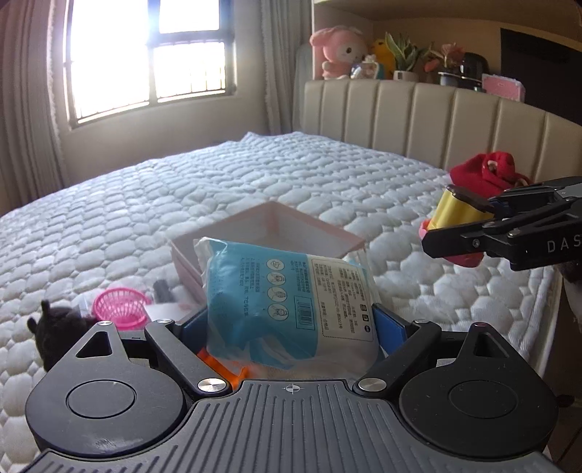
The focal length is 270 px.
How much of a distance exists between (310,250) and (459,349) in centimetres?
35.5

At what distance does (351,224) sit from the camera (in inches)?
20.34

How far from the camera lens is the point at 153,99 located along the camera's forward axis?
168.7 centimetres

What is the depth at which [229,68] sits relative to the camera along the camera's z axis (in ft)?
6.221

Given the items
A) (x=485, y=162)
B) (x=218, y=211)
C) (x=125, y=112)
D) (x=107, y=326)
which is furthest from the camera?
(x=125, y=112)

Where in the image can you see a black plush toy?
(55, 337)

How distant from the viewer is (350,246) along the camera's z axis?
14.21 inches

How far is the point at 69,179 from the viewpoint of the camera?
140.6cm

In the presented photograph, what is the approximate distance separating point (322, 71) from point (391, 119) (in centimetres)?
64.1

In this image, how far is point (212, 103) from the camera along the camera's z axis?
75.32 inches

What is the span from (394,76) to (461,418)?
153.3cm

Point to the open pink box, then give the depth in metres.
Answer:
(276, 226), 0.482 metres

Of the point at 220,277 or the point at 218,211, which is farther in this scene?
the point at 218,211

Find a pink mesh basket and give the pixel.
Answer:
[118,307]

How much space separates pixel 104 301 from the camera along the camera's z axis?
287 millimetres

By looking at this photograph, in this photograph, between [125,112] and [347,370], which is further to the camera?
[125,112]

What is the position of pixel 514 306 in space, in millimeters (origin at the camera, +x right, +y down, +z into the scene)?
(336, 100, 299)

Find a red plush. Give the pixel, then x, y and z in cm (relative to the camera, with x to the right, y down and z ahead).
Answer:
[484,175], at (57.1, -19.2, 64.4)

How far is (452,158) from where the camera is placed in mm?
872

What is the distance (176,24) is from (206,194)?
1.935 meters

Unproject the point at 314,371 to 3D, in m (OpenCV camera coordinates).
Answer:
(0.010, 0.058, 0.110)
